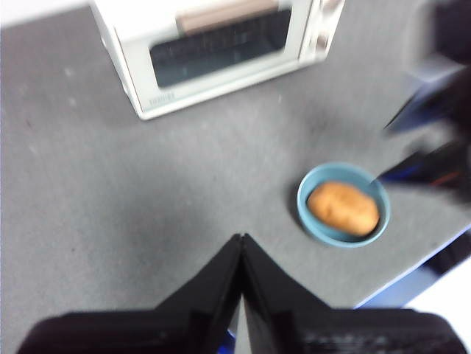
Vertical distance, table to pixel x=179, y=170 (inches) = 0
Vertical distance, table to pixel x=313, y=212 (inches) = 1
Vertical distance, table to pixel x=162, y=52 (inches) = 5
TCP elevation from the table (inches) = 13
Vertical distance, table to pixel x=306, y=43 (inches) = 3
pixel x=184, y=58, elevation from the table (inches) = 5
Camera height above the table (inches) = 18
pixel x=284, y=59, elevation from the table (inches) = 2
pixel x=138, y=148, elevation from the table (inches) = 0
